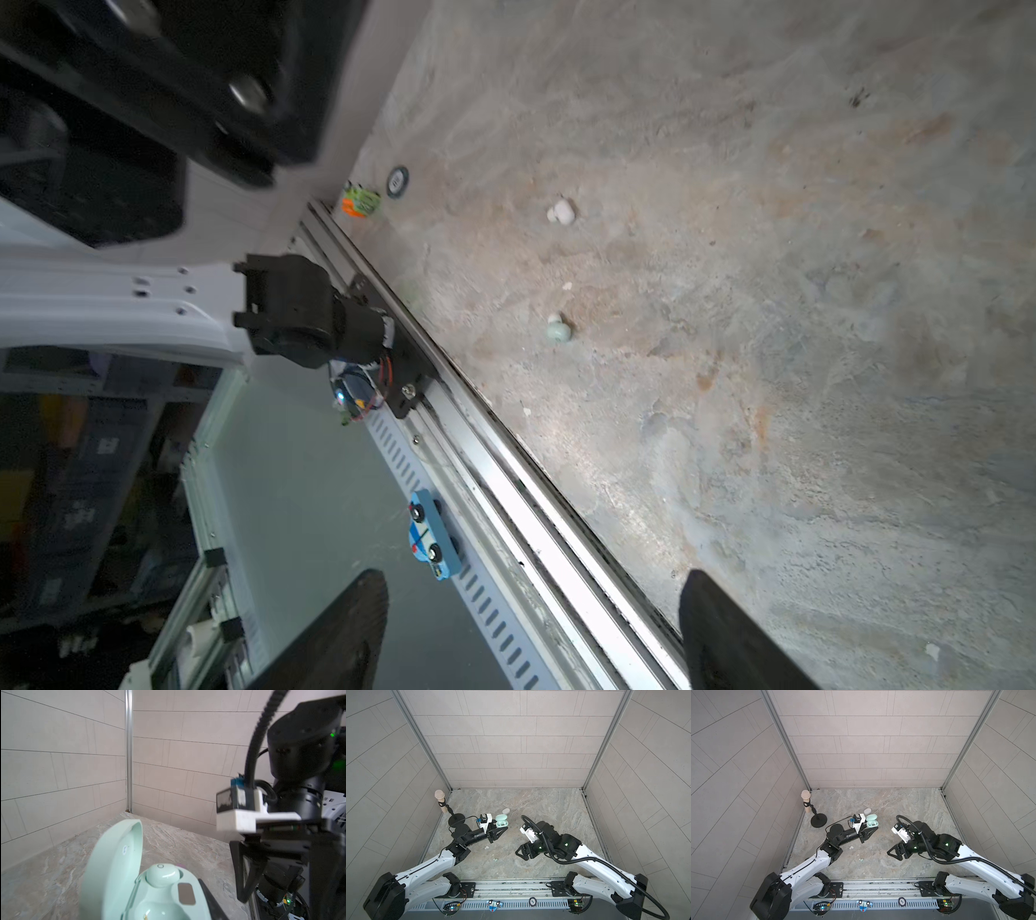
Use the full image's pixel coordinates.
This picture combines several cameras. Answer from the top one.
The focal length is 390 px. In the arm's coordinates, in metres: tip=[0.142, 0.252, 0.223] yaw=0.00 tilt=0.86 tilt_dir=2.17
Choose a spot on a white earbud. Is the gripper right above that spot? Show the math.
White earbud: at (561, 211)
Where the gripper would land: (697, 503)
Error right in the picture ~ -0.095 m
Error up in the picture ~ 0.232 m
Picture right, in the arm's axes = (cos(yaw), sin(yaw)) = (cos(0.00), sin(0.00)) = (1.000, 0.000)
Picture up, in the arm's axes = (-sin(yaw), cos(yaw)) = (0.000, 1.000)
Move = error right * picture right + error up * picture up = -0.095 * (1.000, 0.000) + 0.232 * (0.000, 1.000) = (-0.095, 0.232) m
Goal = tip + move = (0.142, 0.252) + (-0.095, 0.232) = (0.047, 0.484) m
Length of the move = sqrt((-0.095)**2 + 0.232**2) = 0.251 m
Lined up (within 0.02 m)? 0.251 >= 0.02, so no
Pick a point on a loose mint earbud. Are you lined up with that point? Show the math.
Loose mint earbud: at (558, 329)
Where the gripper would land: (697, 503)
Error right in the picture ~ -0.103 m
Error up in the picture ~ 0.131 m
Picture right, in the arm's axes = (cos(yaw), sin(yaw)) = (cos(0.00), sin(0.00)) = (1.000, 0.000)
Picture up, in the arm's axes = (-sin(yaw), cos(yaw)) = (0.000, 1.000)
Move = error right * picture right + error up * picture up = -0.103 * (1.000, 0.000) + 0.131 * (0.000, 1.000) = (-0.103, 0.131) m
Goal = tip + move = (0.142, 0.252) + (-0.103, 0.131) = (0.039, 0.383) m
Length of the move = sqrt((-0.103)**2 + 0.131**2) = 0.167 m
Lined up (within 0.02 m)? 0.167 >= 0.02, so no
